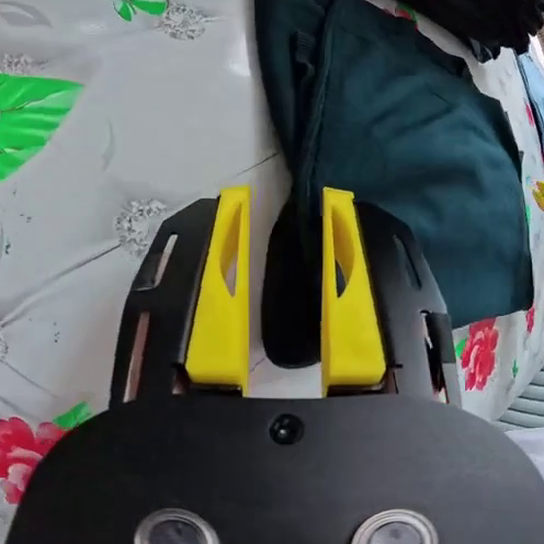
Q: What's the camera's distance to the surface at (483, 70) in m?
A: Around 0.47 meters.
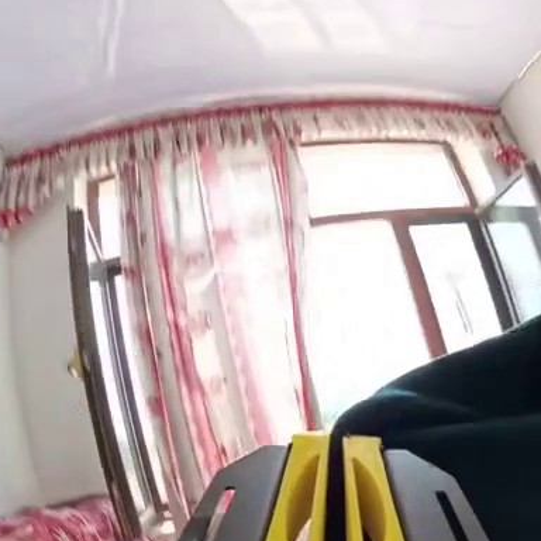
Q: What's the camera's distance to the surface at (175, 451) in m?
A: Around 2.15 meters.
